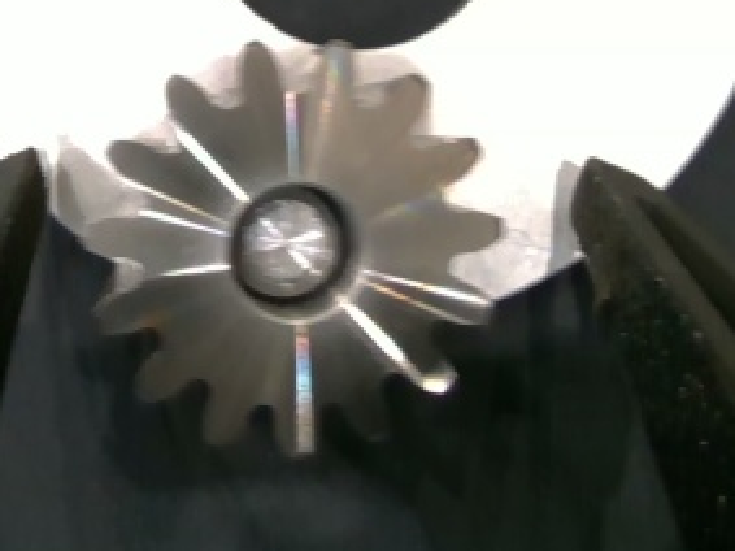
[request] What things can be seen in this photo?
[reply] A gear, a white surface with a curved edge, and dark gripper fingers.
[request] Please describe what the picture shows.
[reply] A shiny grey toothed wheel with a round hole in its middle sits between two dark gripper fingers, over a white rounded piece and a dark surface.
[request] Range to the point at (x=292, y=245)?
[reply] It's roughly 0.108 m from the lens.
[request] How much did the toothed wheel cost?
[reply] The photo can't tell.
